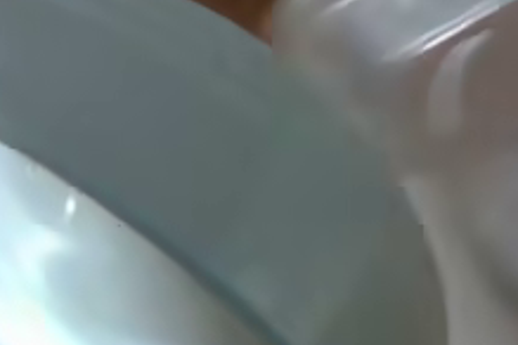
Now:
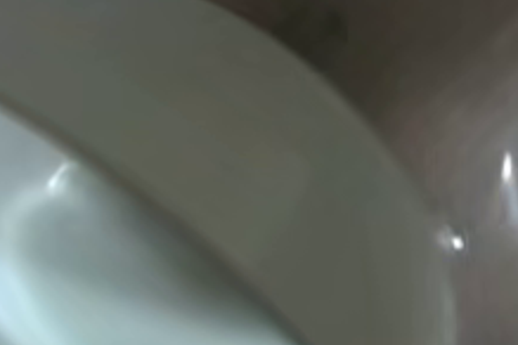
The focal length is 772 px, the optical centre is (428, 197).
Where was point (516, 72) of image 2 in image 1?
out of view
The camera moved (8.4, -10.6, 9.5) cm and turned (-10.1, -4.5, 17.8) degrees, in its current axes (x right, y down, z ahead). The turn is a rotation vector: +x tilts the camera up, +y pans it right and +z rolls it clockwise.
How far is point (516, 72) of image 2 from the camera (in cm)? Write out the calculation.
In image 1: out of view, so can't triangulate
Depth by eye: about 16.4 cm
